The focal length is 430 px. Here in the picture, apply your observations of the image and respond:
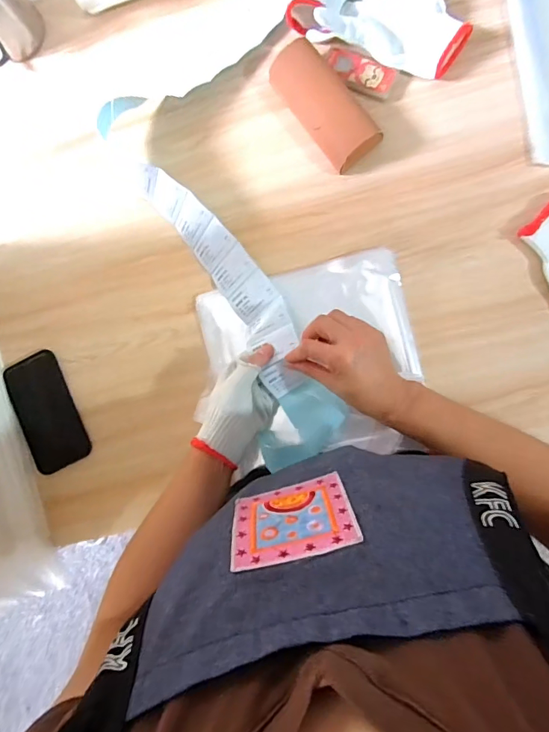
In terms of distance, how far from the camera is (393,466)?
0.323 metres

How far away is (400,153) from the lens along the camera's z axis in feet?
1.749

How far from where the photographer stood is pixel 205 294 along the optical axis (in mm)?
547

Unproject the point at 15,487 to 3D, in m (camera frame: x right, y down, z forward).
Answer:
(-0.315, 0.149, 0.530)

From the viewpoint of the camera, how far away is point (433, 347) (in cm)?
51.9

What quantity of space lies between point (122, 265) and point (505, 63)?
53.3 cm

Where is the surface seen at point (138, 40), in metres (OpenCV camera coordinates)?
(-0.182, -0.435, 0.581)

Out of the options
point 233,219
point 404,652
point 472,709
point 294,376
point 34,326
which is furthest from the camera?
point 34,326

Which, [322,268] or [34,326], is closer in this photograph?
[322,268]

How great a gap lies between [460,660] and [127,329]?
19.96 inches

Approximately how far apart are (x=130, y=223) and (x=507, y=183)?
47.0cm

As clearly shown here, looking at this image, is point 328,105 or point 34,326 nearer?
point 328,105

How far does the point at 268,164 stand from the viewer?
1.796 ft

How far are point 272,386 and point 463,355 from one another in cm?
23.0

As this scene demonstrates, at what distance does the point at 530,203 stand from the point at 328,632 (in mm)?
510

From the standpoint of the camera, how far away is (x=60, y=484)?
1.859 ft

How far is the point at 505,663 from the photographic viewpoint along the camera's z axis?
187mm

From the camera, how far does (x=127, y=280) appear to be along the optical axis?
0.586 metres

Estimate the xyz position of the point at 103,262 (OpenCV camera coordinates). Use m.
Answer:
(-0.233, -0.141, 0.591)

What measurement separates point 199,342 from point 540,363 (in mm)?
405

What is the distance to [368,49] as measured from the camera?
52.1 cm

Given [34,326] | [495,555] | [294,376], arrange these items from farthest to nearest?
[34,326], [294,376], [495,555]

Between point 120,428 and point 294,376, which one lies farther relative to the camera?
point 120,428
